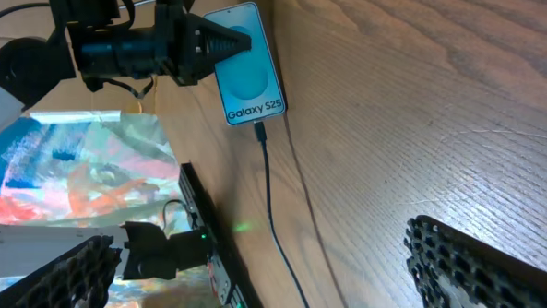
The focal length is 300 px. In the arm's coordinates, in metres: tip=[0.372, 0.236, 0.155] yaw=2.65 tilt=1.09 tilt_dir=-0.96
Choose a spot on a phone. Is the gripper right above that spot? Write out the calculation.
Phone: pixel (248, 83)
Where the gripper would land: (484, 198)
Offset right in the picture ≈ -0.220 m
Offset up in the picture ≈ 0.097 m
Picture right, in the arm's axes = (cos(yaw), sin(yaw)) = (cos(2.65), sin(2.65)) = (-0.882, 0.472)
Picture up, in the arm's axes = (-sin(yaw), cos(yaw)) = (-0.472, -0.882)
Move = offset right · picture right + offset up · picture up = -0.220 · (-0.882, 0.472) + 0.097 · (-0.472, -0.882) = (0.148, -0.189) m
Target = tip + move = (0.372, 0.236) + (0.148, -0.189) = (0.520, 0.047) m
Length of the move = √(0.148² + (-0.189)²) = 0.240 m
Lined up (within 0.02 m)? 0.240 ≥ 0.02, so no
